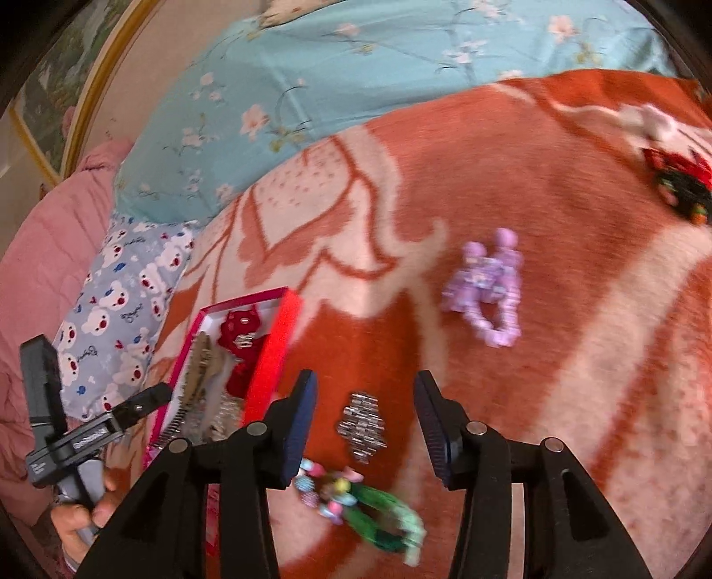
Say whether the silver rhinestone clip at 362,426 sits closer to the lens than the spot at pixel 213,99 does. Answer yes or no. Yes
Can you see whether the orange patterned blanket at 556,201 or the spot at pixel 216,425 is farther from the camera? The spot at pixel 216,425
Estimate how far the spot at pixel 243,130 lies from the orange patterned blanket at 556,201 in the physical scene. About 49.3 cm
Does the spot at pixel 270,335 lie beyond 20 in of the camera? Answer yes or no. No
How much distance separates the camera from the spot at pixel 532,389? About 13.1 cm
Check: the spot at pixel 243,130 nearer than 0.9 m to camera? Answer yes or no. Yes
